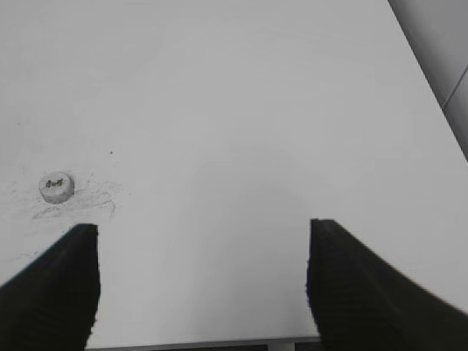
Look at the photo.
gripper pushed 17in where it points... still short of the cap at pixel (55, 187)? no
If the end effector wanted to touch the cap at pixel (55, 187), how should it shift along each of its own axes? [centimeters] left by 13.3cm / down by 10.9cm / forward by 25.4cm
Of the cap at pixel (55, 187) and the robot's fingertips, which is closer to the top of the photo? the cap at pixel (55, 187)
